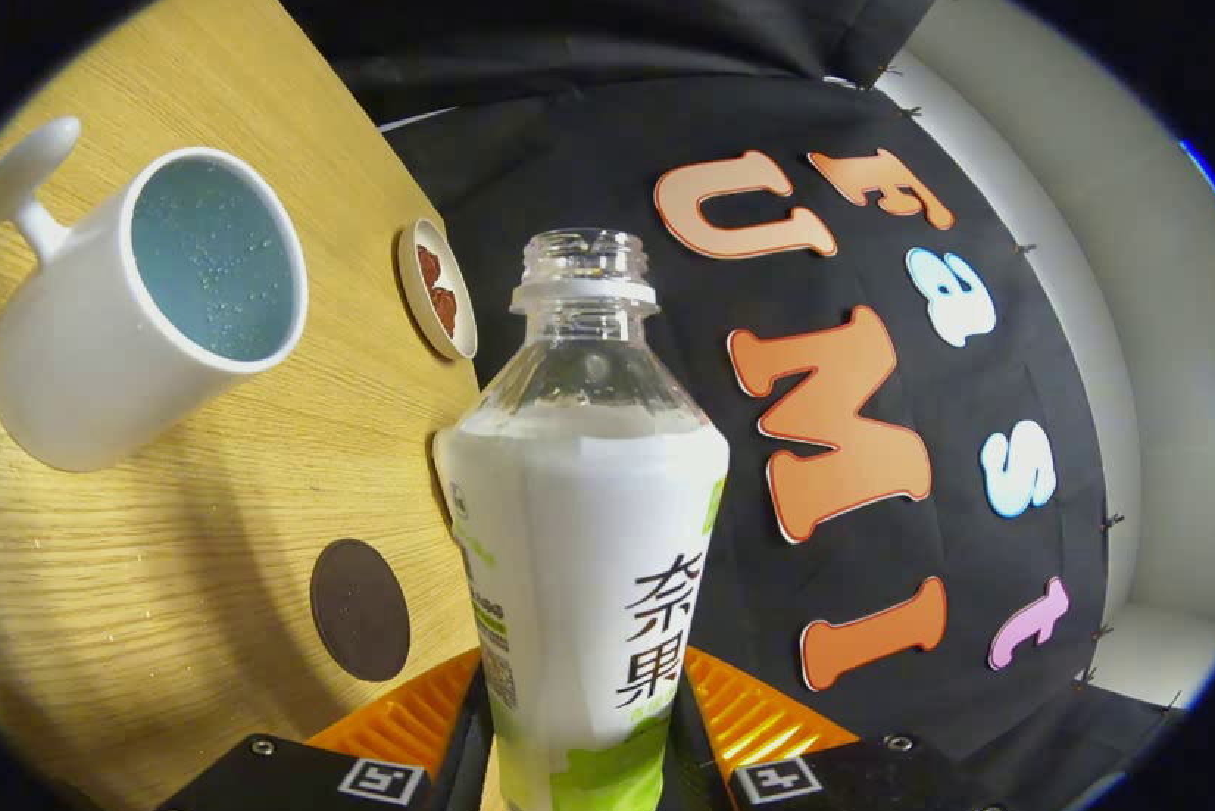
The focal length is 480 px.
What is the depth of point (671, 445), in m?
0.081
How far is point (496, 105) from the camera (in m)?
0.706
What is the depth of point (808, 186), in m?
0.660
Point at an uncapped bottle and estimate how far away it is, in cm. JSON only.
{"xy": [584, 548], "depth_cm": 8.1}
